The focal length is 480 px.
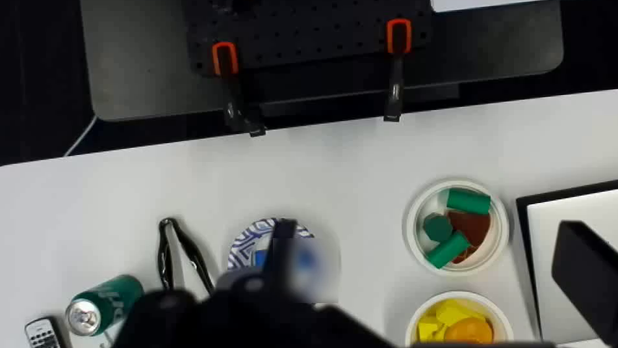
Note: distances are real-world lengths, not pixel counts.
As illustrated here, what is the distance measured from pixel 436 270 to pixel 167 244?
411 mm

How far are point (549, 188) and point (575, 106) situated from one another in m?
0.131

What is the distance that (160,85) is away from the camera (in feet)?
2.159

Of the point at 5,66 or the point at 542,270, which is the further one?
the point at 5,66

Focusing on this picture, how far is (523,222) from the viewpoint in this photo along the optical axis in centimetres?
67.1

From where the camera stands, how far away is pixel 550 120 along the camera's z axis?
2.344 feet

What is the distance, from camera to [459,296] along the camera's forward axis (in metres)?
0.676

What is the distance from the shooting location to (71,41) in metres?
1.509

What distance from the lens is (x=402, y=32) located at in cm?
58.5

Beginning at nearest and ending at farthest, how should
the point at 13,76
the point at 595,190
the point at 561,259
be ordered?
the point at 561,259, the point at 595,190, the point at 13,76

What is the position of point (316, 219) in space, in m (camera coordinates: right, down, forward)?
(0.012, 0.072, 0.752)

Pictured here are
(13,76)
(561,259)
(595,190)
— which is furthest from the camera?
(13,76)

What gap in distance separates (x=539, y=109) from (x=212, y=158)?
0.513m

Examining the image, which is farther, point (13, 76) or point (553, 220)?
point (13, 76)

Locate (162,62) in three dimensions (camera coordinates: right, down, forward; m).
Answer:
(-0.196, -0.149, 0.656)

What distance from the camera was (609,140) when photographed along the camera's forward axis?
70.4 centimetres

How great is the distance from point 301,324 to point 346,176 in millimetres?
654

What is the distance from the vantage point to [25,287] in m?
0.809

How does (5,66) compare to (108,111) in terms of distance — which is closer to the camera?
(108,111)

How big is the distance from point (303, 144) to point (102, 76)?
0.976 ft

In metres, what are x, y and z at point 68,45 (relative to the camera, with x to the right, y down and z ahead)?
(-0.732, -0.390, 1.510)

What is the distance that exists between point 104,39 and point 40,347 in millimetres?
483

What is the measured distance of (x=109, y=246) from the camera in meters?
0.785
